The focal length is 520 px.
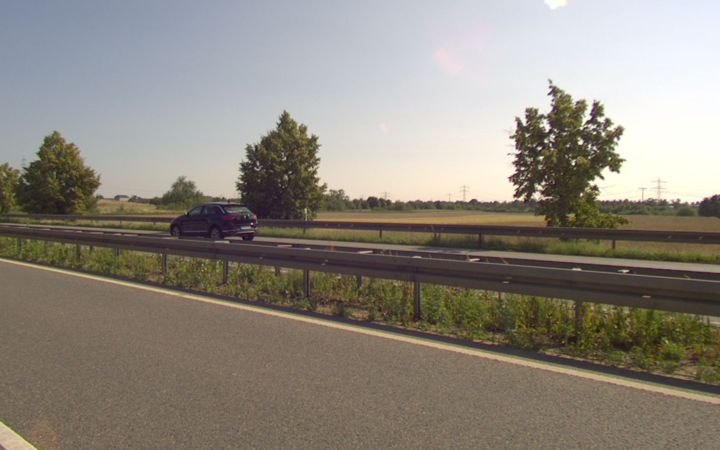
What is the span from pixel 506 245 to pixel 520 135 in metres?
5.22

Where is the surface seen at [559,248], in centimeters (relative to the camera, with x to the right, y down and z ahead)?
(598, 66, 1642)

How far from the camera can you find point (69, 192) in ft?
152

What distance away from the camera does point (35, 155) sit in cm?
4447

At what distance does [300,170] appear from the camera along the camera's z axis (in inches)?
1096

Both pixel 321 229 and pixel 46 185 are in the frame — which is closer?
pixel 321 229

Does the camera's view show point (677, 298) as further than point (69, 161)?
No

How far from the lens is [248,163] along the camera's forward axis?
29.3 meters

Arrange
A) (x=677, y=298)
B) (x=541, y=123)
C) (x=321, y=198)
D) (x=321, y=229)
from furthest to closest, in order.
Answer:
(x=321, y=198), (x=321, y=229), (x=541, y=123), (x=677, y=298)

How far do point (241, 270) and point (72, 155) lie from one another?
40889 millimetres

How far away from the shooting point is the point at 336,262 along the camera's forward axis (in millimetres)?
7437

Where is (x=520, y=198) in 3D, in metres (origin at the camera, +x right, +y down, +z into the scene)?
(6.16, -1.02, 20.74)

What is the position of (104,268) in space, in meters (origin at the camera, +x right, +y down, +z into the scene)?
(-5.93, 0.99, 11.61)

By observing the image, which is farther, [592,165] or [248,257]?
[592,165]

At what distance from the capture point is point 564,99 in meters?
19.6

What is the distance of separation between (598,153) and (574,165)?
103cm

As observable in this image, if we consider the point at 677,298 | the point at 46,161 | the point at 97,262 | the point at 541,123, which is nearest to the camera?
the point at 677,298

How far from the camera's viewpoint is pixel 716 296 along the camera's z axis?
194 inches

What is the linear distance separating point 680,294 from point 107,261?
11688 millimetres

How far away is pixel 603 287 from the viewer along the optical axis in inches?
214

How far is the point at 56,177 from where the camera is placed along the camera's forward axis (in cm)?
4552

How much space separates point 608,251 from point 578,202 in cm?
371

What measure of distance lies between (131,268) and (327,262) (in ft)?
20.6
